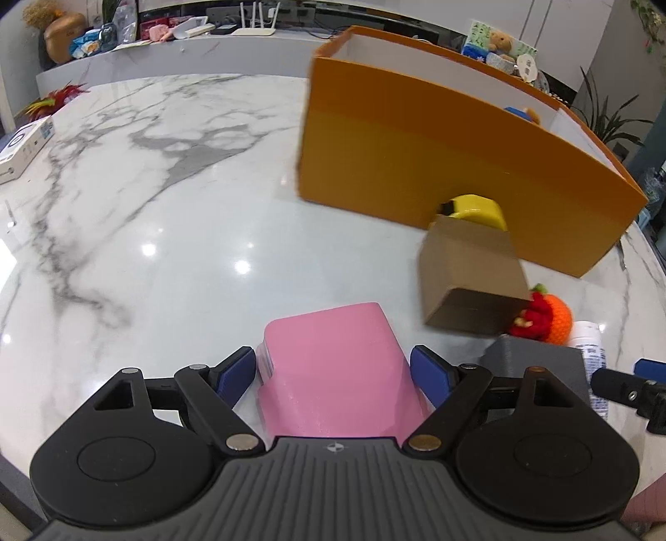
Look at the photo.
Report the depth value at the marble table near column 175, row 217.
roughly 0.207 m

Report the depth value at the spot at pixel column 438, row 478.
roughly 0.046 m

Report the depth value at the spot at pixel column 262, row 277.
roughly 0.184 m

